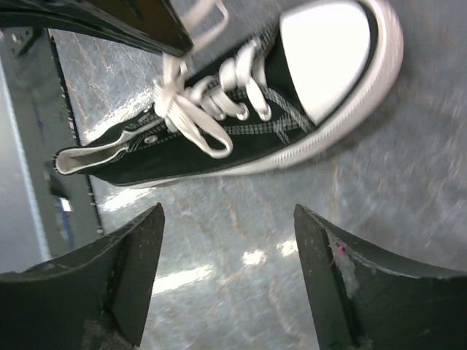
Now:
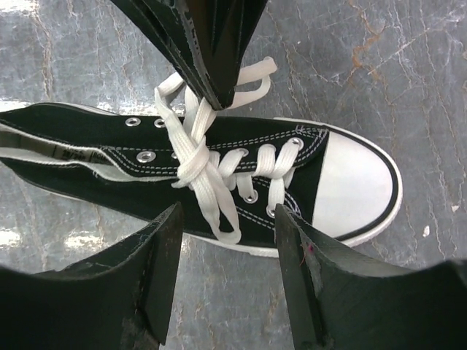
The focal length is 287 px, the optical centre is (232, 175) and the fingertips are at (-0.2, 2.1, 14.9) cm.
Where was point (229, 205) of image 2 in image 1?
[208, 121]
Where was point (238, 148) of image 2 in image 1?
[205, 76]
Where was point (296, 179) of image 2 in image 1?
[269, 73]
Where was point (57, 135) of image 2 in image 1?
[108, 141]
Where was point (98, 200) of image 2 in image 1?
[152, 176]
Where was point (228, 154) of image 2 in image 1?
[195, 84]
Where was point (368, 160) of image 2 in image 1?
[326, 9]
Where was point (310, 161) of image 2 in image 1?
[272, 50]
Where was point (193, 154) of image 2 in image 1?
[163, 94]
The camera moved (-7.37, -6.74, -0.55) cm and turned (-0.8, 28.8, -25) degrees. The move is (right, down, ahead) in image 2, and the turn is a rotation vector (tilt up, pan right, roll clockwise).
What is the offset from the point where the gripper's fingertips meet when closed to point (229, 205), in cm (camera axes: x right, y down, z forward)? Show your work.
Match in image 1: (208, 121)
Lens distortion: small
With the camera's turn undone = (208, 121) rotated by (0.8, -28.8, 25) degrees = (80, 67)
Parallax in x = 80 - 229 = -149 px
Pixels from centre = 80 - 232 = -152 px
Depth = (focal length * move right - pixels from centre * move ahead) / parallax = (287 * (-7.37) - (-152) * (-0.55)) / (-149) = (-2115.19 - 83.6) / (-149) = -2198.79 / (-149) = 14.8 cm
Right of the camera = (x - centre x) * depth / focal length = (229 - 232) * 14.8 / 287 = -0.2 cm
Down from the camera = (y - centre y) * depth / focal length = (205 - 175) * 14.8 / 287 = 1.5 cm
Offset = (right, down, depth) - fingertips = (-0.2, 1.5, 14.8) - (-0.2, 2.1, 14.9) = (0.0, -0.6, -0.1) cm
If I closed now, would that point be between the fingertips? yes
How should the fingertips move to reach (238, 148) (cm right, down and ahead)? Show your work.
Match in image 1: (205, 76)
Lens distortion: small
With the camera's turn undone = (205, 76) rotated by (0.8, -28.8, 25) degrees = (101, 19)
Parallax in x = 101 - 238 = -137 px
Pixels from centre = 101 - 232 = -131 px
Depth = (focal length * move right - pixels from centre * move ahead) / parallax = (287 * (-7.37) - (-131) * (-0.55)) / (-137) = (-2115.19 - 72.05) / (-137) = -2187.24 / (-137) = 16.0 cm
Right of the camera = (x - centre x) * depth / focal length = (238 - 232) * 16.0 / 287 = 0.3 cm
Down from the camera = (y - centre y) * depth / focal length = (148 - 175) * 16.0 / 287 = -1.5 cm
Offset = (right, down, depth) - fingertips = (0.3, -1.5, 16.0) - (-0.2, 2.1, 14.9) = (0.5, -3.6, 1.1) cm
If I closed now, would that point be between the fingertips? no
